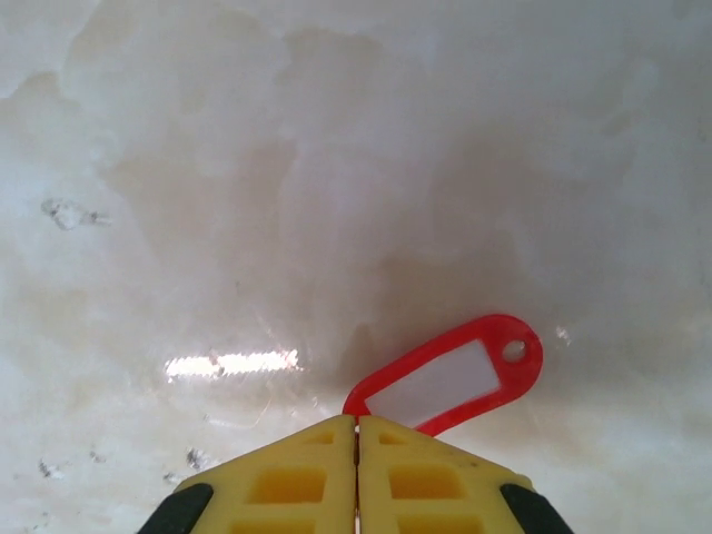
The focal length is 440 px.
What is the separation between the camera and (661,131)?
0.09 metres

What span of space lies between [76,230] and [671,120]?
5.15 inches

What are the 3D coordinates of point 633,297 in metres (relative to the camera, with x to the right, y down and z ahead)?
(0.060, 0.006, 0.095)

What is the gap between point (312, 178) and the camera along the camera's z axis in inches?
3.71

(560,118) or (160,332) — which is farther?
(160,332)

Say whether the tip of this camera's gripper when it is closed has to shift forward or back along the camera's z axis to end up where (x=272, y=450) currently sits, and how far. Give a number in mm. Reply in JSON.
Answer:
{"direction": "back", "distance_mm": 18}

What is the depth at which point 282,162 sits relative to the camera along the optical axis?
0.308 feet

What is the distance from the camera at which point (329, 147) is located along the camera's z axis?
0.09 meters

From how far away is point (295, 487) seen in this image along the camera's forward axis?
7.3 centimetres

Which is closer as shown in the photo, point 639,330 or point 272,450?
point 272,450

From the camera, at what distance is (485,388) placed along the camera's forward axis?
0.10 m

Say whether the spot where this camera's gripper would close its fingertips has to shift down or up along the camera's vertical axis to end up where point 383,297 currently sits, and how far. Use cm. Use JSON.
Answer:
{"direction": "up", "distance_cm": 2.9}

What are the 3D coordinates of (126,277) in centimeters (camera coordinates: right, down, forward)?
(-5.6, 0.1, 10.6)

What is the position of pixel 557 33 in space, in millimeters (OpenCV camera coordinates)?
(38, -45, 82)

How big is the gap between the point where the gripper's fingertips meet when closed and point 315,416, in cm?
2.1

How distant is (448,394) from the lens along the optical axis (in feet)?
0.34

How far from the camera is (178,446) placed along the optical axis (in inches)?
4.69

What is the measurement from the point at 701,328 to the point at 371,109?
0.09m

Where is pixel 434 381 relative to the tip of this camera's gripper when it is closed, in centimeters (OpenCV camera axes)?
(1.8, -0.9, 1.1)

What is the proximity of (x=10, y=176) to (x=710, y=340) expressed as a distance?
163 millimetres

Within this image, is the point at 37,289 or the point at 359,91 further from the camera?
the point at 37,289

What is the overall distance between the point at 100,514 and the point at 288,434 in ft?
0.22

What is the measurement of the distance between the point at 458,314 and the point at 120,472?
0.346ft

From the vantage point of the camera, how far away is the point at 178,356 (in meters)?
0.11

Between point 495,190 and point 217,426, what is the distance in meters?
0.09
